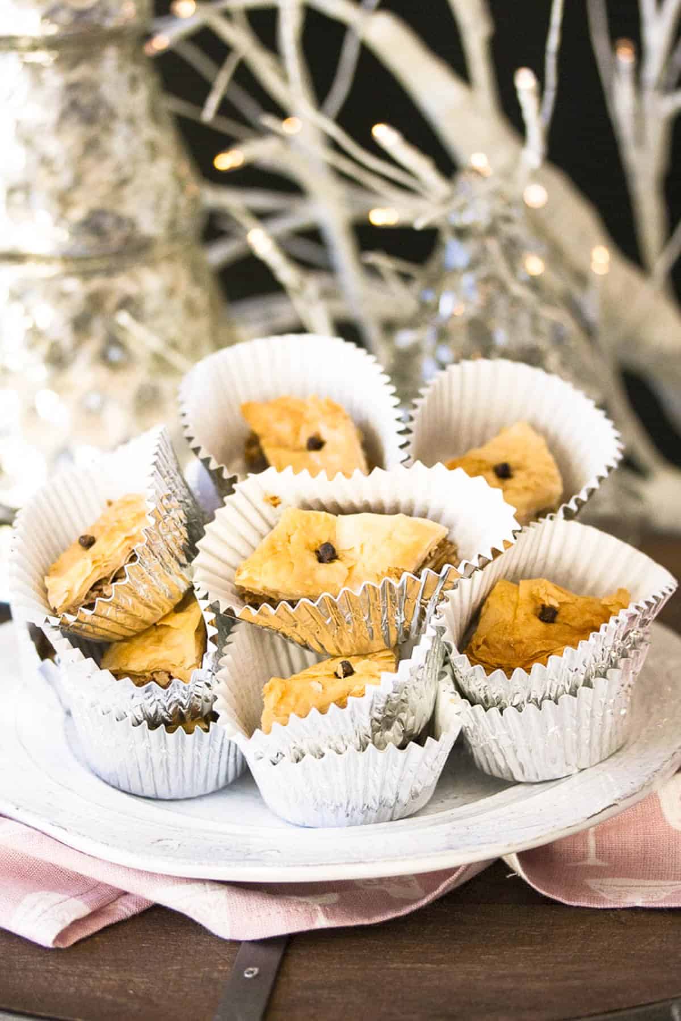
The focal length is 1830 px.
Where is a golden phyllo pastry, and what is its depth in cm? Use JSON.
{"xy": [339, 552], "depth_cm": 40.7}
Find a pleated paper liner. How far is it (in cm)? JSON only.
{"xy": [369, 602], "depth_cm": 39.1}
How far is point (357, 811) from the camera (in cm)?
38.4
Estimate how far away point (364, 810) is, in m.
0.38
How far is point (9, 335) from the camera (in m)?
0.60
